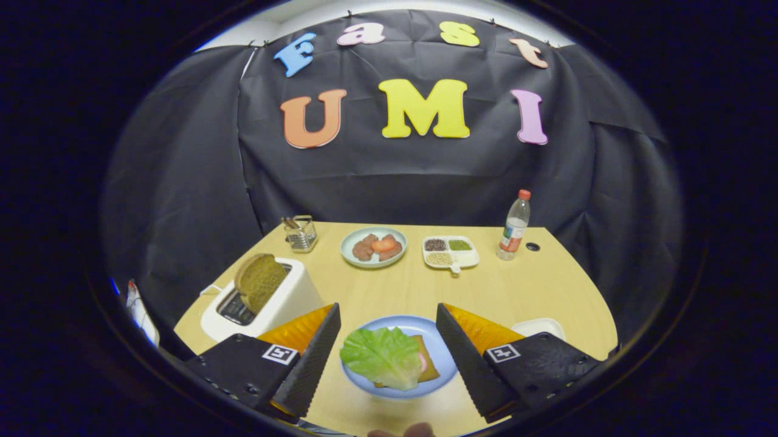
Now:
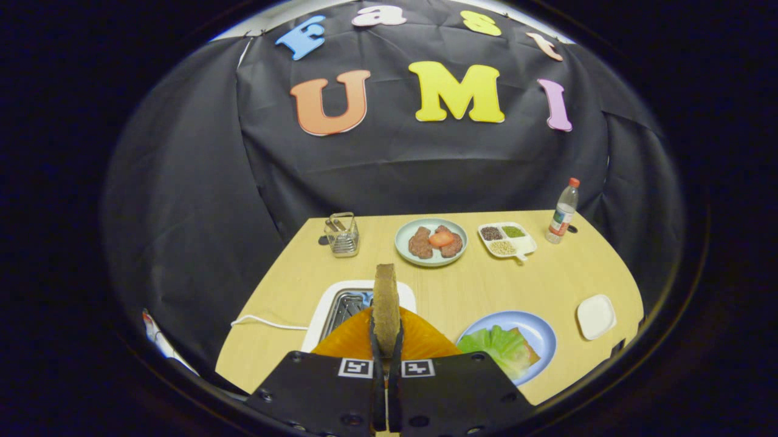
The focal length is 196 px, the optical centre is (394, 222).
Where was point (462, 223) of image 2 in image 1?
[409, 234]
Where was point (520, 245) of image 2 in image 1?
[460, 258]
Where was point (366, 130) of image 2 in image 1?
[339, 145]
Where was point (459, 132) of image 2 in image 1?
[423, 147]
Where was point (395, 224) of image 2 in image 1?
[350, 230]
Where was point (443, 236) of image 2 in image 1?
[385, 243]
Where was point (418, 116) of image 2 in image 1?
[384, 133]
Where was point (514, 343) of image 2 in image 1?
[407, 349]
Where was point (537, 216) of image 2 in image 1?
[495, 232]
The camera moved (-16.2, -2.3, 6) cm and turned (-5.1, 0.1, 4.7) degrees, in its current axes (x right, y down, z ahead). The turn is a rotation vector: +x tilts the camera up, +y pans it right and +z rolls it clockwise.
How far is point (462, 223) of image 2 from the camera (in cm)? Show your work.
Match in image 1: (409, 234)
Lens distortion: small
Without the rotation = (409, 234) rotated by (5.1, -0.1, -4.7) degrees = (409, 215)
Parallax in x = 409 - 462 = -53 px
Pixels from centre = 409 - 394 = 15 px
Depth = (focal length × move right - pixels from centre × move ahead) / parallax = (196 × (-16.2) - 15 × 6) / (-53) = (-3175.2 - 90) / (-53) = -3265.2 / (-53) = 61.6 cm
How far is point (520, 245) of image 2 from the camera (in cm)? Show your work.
Match in image 1: (460, 258)
Lens distortion: too large to triangulate
Estimated depth ≈ 46.9 cm
